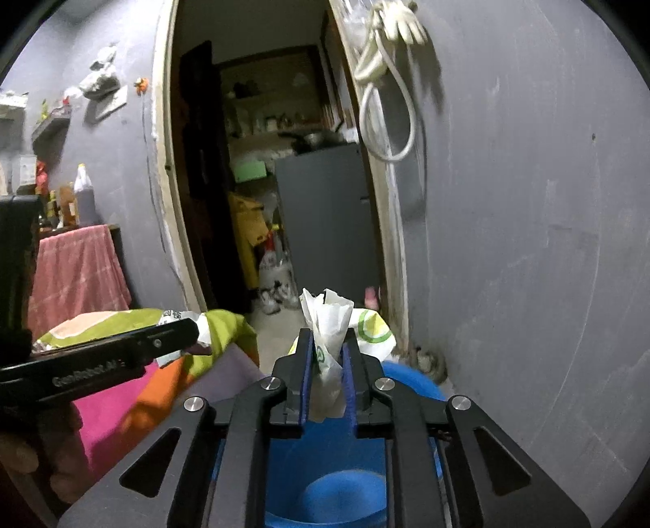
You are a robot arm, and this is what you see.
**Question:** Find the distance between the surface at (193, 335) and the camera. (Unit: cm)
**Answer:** 14.9

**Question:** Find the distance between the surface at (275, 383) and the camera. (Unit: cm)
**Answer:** 7.8

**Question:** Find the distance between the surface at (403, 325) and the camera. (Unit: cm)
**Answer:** 87.9

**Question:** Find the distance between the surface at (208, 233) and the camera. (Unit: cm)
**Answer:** 133.1

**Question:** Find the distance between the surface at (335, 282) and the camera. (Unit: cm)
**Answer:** 119.8

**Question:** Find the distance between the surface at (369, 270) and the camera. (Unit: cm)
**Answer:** 120.2

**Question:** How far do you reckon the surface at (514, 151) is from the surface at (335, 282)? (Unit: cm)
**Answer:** 96.7

